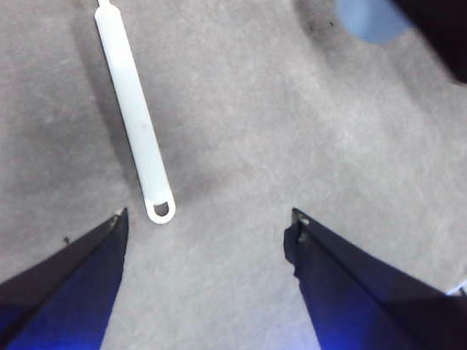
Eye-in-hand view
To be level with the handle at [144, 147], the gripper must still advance 5.4 in.
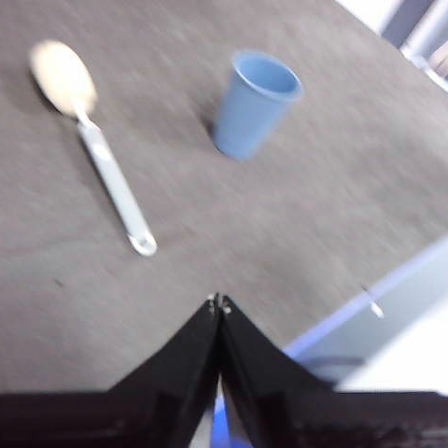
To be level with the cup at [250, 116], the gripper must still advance 14.7 in.
